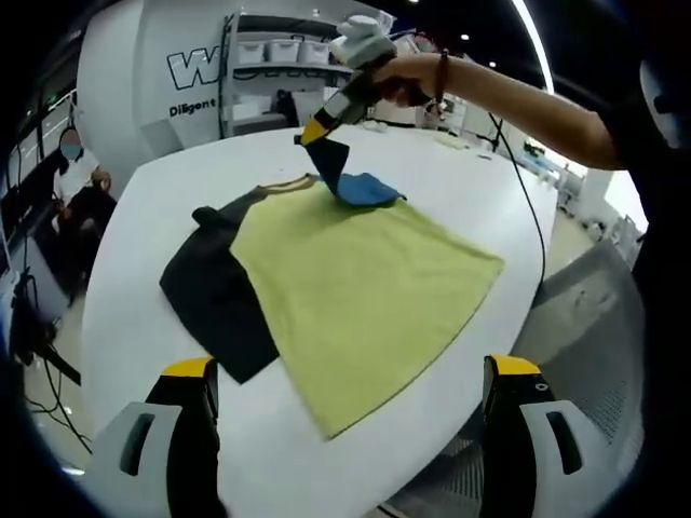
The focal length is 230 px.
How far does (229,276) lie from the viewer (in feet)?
0.809

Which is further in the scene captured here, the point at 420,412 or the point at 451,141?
the point at 451,141

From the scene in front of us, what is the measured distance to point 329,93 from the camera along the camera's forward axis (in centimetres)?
206.6

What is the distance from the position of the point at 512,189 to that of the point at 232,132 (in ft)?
6.998

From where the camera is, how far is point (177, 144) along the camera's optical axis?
1.382 m

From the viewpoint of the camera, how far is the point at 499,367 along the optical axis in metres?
0.083

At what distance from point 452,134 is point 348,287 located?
6.854 ft

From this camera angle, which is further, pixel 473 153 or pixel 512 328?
pixel 473 153

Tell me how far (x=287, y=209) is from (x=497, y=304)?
1.196ft

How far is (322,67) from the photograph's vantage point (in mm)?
1694

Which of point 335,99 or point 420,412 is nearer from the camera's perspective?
point 420,412

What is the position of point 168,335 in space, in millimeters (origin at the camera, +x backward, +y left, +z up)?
(-184, 200, -84)

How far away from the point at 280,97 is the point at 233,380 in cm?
295.3

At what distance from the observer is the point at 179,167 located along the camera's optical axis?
55.7 cm

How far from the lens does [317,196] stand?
0.425 m

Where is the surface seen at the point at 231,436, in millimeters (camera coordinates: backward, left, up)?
(-129, 99, -148)

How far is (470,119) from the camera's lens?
3566 millimetres
